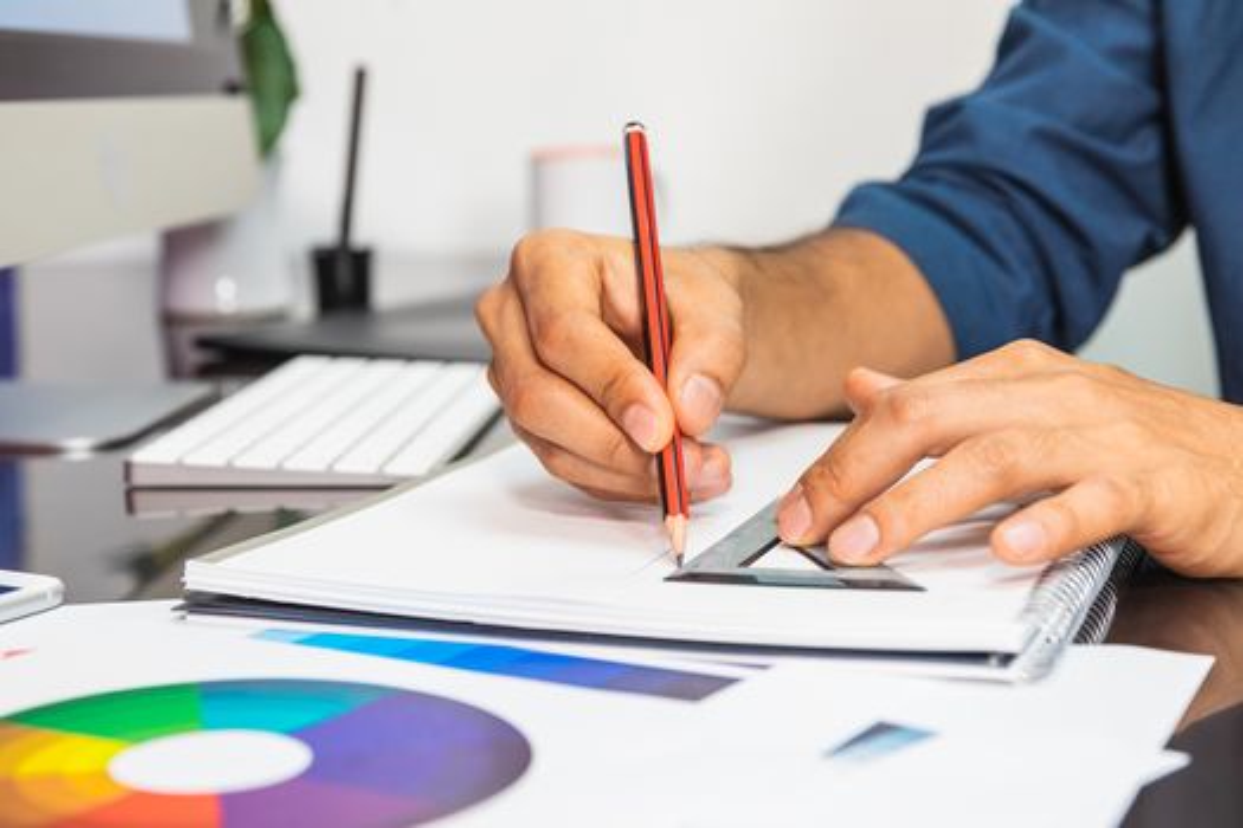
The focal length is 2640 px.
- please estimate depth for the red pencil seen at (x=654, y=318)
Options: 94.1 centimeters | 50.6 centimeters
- 94.1 centimeters
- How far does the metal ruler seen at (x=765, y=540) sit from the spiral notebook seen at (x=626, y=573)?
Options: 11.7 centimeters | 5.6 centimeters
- 5.6 centimeters
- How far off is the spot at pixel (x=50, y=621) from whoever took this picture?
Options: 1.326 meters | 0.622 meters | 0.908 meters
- 0.908 meters
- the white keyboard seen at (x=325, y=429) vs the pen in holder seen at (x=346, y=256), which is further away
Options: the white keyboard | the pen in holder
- the pen in holder
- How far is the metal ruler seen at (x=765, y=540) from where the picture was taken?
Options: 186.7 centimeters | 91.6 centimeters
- 91.6 centimeters
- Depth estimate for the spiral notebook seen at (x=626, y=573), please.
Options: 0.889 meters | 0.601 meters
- 0.889 meters
